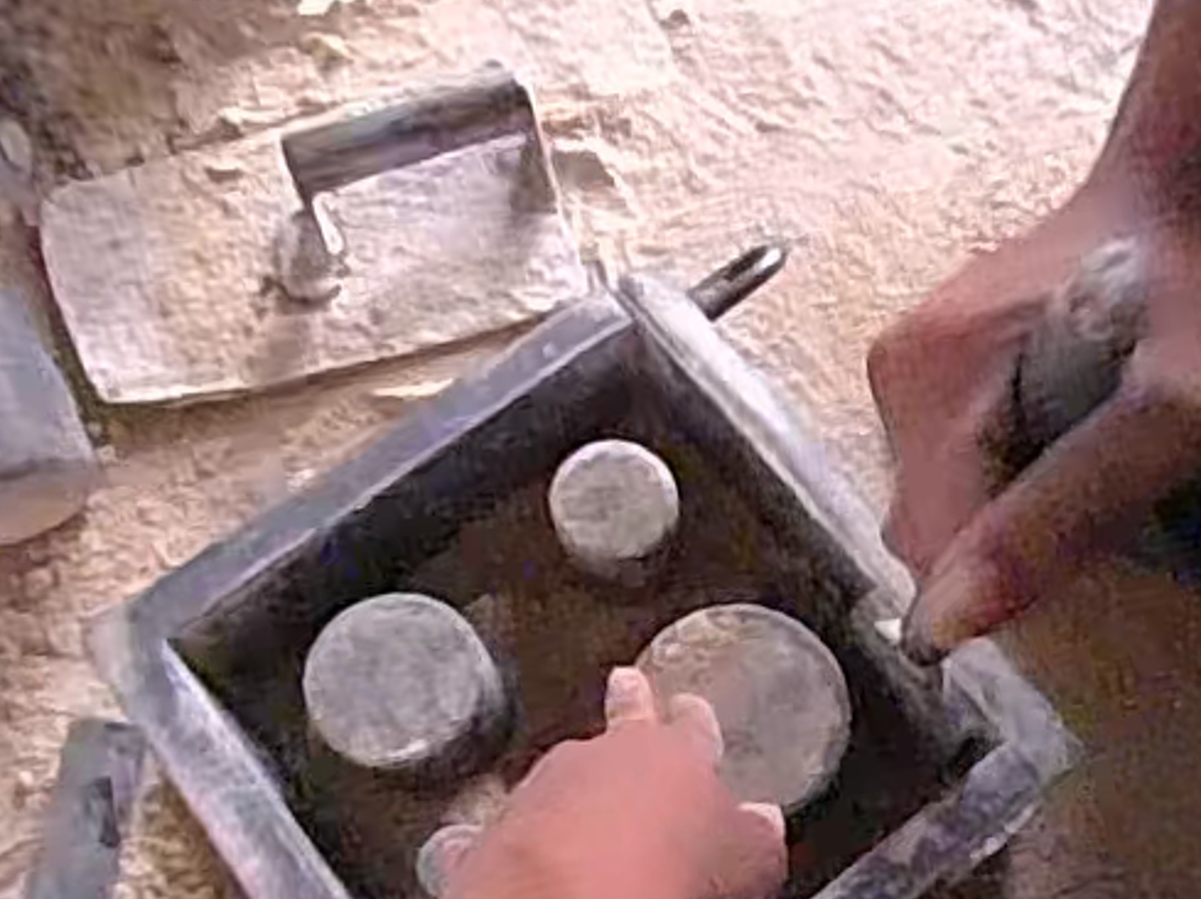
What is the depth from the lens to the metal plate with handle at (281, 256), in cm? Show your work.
Edges: (59, 319), (558, 184)
Actual size parallel to the image plane ≈ 22.7 cm
Size in the image = √((558 - 59)² + (319 - 184)²) = 517 px
Focal length ≈ 1430 px
Depth = focal length · actual size / size in the image = 1430 · 22.7 / 517 = 62.8 cm
